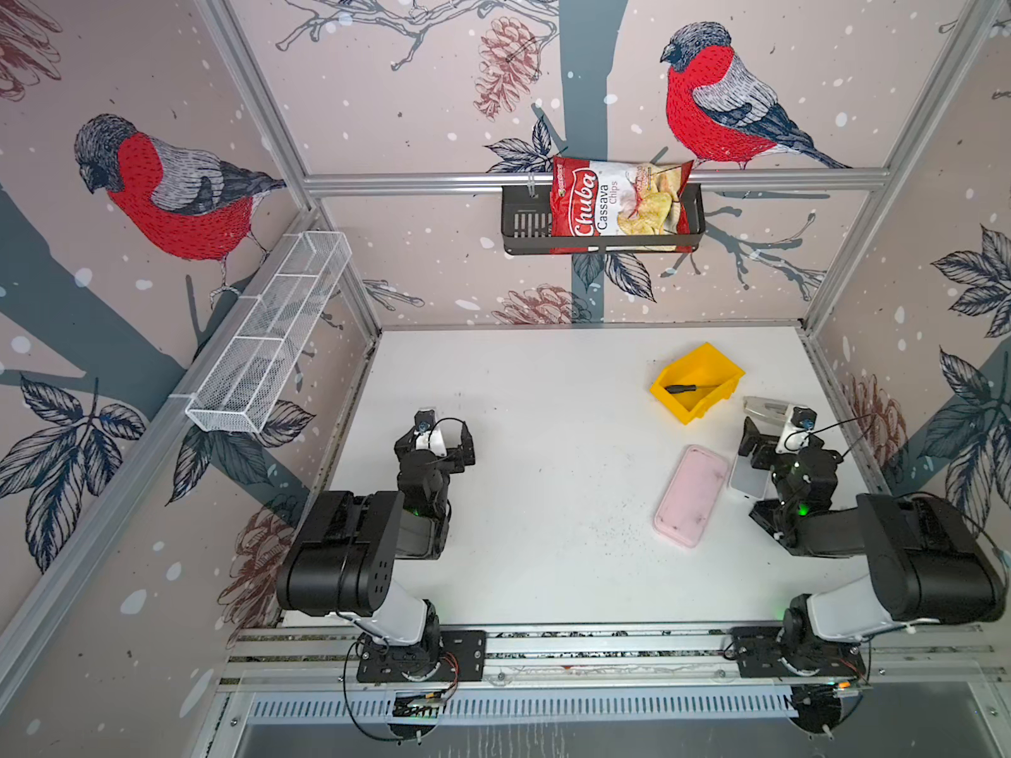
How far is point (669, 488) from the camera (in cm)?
91.1
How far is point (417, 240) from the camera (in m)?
1.080
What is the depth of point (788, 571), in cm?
84.8
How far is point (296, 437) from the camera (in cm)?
95.0
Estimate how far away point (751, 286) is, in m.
1.192
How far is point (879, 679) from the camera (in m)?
0.727
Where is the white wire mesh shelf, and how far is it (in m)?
(240, 394), 0.708 m
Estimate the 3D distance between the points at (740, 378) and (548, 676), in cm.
69.4
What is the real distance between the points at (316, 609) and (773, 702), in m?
0.680
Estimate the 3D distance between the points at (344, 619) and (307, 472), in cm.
57.8
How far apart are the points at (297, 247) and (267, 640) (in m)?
0.704
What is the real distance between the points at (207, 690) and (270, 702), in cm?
9.5
